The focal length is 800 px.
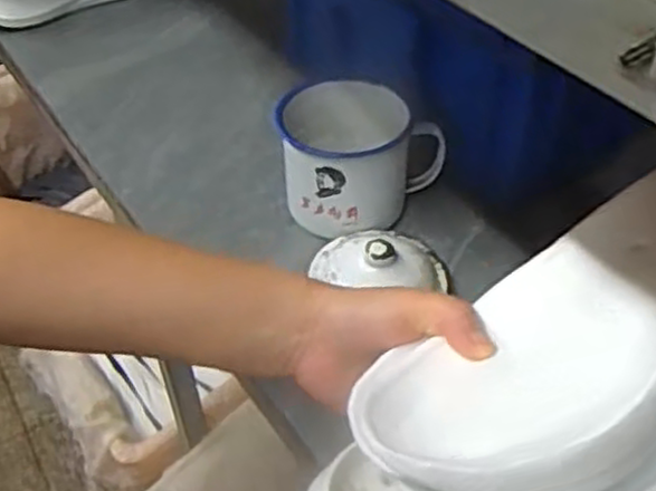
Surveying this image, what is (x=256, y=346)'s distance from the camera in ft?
1.429

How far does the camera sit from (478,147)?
65.6 cm

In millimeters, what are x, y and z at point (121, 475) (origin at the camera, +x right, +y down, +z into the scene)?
(-271, 302, 1051)

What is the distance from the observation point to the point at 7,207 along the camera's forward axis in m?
0.413

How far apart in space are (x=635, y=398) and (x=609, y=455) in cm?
2.5

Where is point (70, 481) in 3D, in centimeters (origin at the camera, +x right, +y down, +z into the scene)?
(-51.1, 47.0, 159.1)

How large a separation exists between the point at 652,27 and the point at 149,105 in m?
0.688

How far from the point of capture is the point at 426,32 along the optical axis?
63.8 centimetres

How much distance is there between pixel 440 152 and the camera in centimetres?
65.6

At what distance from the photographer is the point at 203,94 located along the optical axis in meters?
0.806

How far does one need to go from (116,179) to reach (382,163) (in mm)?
261

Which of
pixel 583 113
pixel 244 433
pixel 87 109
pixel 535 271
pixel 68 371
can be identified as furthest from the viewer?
pixel 68 371

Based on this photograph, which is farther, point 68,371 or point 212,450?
point 68,371

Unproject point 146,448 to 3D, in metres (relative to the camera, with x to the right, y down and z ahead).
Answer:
(-0.233, 0.261, 1.034)

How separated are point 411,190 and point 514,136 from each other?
9.9cm

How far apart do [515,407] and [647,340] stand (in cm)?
6.3

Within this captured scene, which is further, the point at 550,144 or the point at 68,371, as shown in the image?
the point at 68,371

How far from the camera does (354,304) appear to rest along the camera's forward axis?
430mm

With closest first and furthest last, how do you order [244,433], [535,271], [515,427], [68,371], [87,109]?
1. [515,427]
2. [535,271]
3. [87,109]
4. [244,433]
5. [68,371]

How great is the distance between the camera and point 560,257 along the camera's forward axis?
411mm

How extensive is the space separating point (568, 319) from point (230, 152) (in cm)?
42.8

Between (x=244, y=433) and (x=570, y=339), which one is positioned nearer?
(x=570, y=339)

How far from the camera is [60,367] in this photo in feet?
3.804
